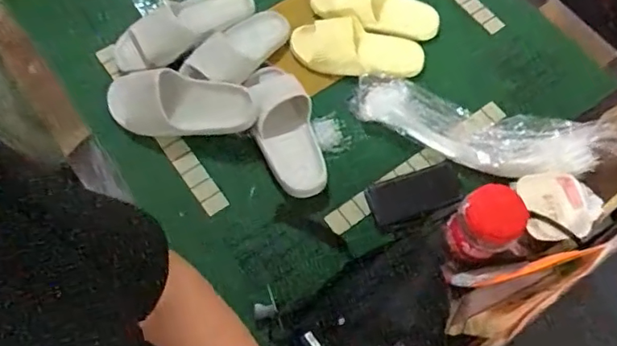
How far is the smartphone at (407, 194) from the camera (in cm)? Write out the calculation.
Opposite edges: (370, 209), (460, 180)
True span parallel to the image plane ≈ 15.8 cm
Apparent span = √((460 - 370)² + (209 - 180)²) = 95 px
Focal length ≈ 540 px
Distance from the camera = focal length · true span / apparent span = 540 · 15.8 / 95 = 89.8 cm
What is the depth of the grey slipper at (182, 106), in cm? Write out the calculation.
Opposite edges: (107, 102), (254, 102)
True span parallel to the image plane ≈ 25.5 cm
Apparent span = 254 - 107 = 147 px
Distance from the camera = focal length · true span / apparent span = 540 · 25.5 / 147 = 93.7 cm
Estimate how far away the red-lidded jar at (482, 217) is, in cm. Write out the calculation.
Opposite edges: (445, 223), (527, 222)
True span parallel to the image plane ≈ 12.4 cm
Apparent span = √((527 - 445)² + (223 - 222)²) = 82 px
Distance from the camera = focal length · true span / apparent span = 540 · 12.4 / 82 = 81.7 cm
